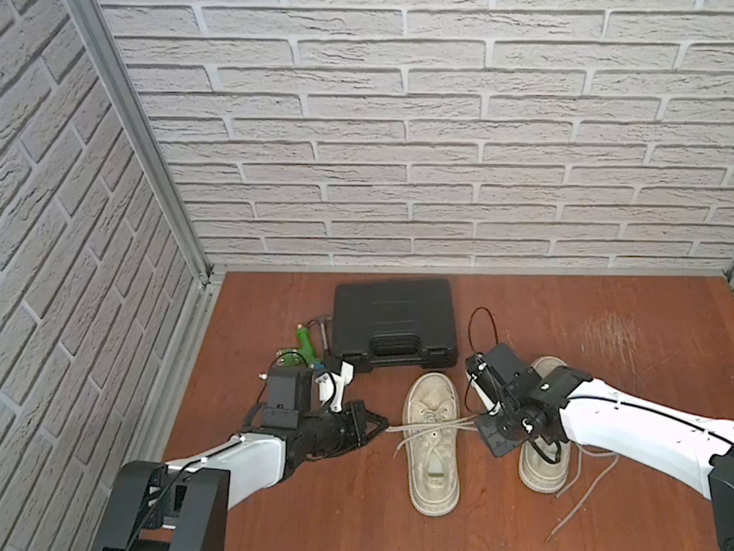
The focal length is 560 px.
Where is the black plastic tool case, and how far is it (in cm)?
(408, 319), 107.8 cm
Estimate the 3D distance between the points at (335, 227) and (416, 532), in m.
0.643
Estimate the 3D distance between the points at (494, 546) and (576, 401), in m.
0.360
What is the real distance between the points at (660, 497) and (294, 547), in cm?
59.2
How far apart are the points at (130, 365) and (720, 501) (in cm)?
94.9
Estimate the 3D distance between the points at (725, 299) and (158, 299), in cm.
116.3
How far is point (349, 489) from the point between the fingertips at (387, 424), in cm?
12.3
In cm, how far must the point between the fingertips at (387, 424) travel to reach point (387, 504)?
12.8
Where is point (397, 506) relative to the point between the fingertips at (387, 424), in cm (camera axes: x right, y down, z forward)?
1.8, 12.8, -2.1
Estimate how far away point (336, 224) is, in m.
1.176
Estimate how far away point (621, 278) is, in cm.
123.1
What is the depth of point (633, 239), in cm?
120.8
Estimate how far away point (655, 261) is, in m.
1.258
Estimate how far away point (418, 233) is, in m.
1.195
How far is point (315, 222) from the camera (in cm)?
117.3
